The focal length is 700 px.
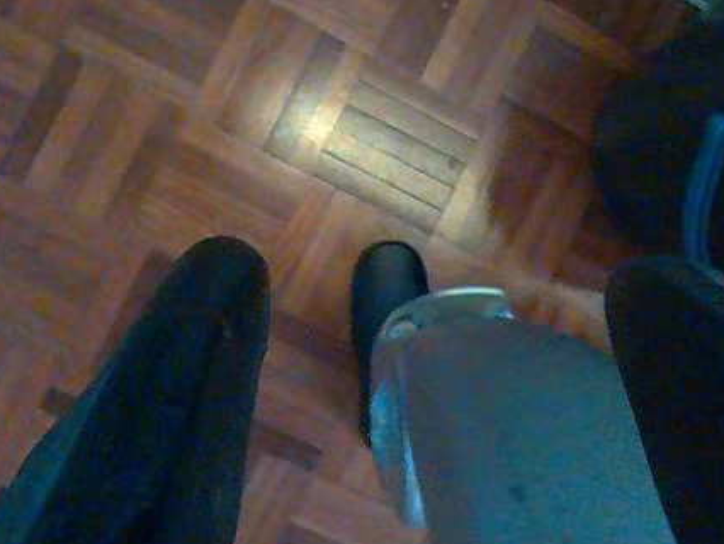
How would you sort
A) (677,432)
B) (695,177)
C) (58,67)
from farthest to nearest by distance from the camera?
1. (58,67)
2. (695,177)
3. (677,432)

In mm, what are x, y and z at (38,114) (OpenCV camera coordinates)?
(-283, -138, 611)

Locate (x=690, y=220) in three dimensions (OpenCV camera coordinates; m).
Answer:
(0.194, -0.031, 0.400)

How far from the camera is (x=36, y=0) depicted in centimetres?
60.0

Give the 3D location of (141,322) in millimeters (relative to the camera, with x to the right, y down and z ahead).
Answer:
(-24, 5, 78)

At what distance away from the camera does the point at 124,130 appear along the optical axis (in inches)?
24.18

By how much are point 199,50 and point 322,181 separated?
157mm

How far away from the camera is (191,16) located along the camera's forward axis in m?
0.60

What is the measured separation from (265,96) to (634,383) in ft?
1.83

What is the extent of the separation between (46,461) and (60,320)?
61.6cm

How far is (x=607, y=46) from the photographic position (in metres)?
0.61

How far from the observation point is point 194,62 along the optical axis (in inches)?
24.00

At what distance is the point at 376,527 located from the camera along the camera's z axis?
658mm

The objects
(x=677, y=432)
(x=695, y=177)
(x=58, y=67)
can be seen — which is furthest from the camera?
(x=58, y=67)

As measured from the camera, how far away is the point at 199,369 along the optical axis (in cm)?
7.1

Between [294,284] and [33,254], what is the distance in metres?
0.23

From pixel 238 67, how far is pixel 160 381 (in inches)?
22.98

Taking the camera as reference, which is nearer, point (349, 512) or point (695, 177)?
point (695, 177)

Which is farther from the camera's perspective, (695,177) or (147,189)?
(147,189)

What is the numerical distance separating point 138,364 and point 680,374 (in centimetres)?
6.1

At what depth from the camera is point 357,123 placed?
2.035 feet

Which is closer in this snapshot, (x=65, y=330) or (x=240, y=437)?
(x=240, y=437)

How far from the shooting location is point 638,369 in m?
0.10
